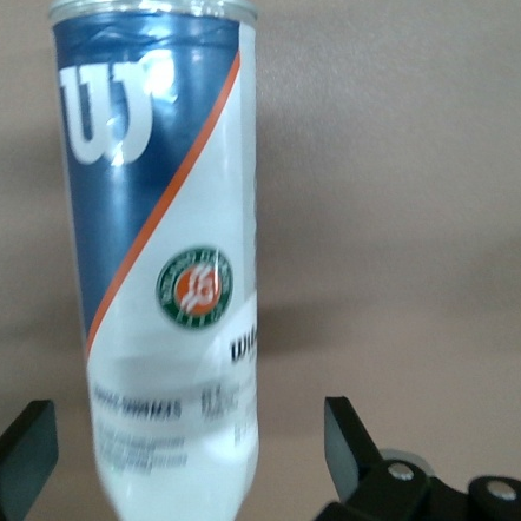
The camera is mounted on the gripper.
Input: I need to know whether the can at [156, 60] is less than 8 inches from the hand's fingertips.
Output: yes
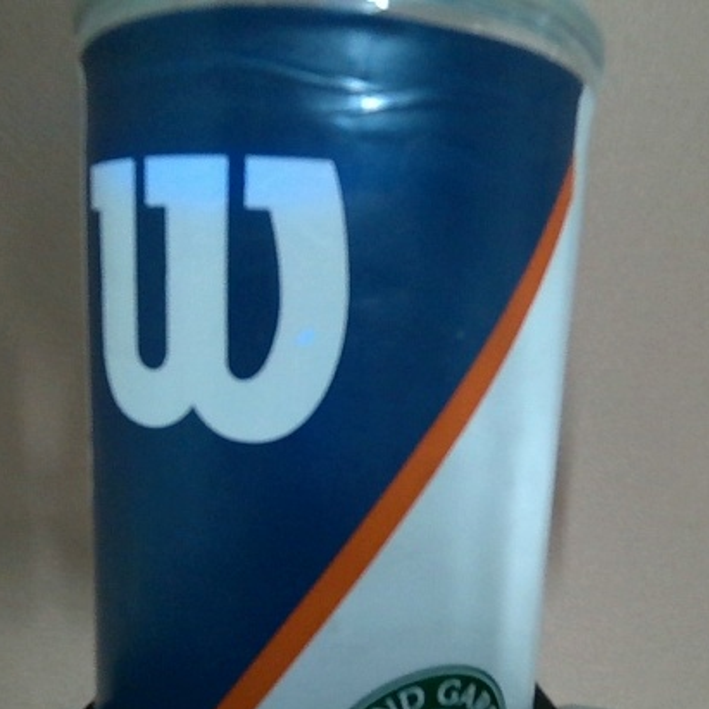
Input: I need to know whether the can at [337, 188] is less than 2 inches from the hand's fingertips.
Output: no
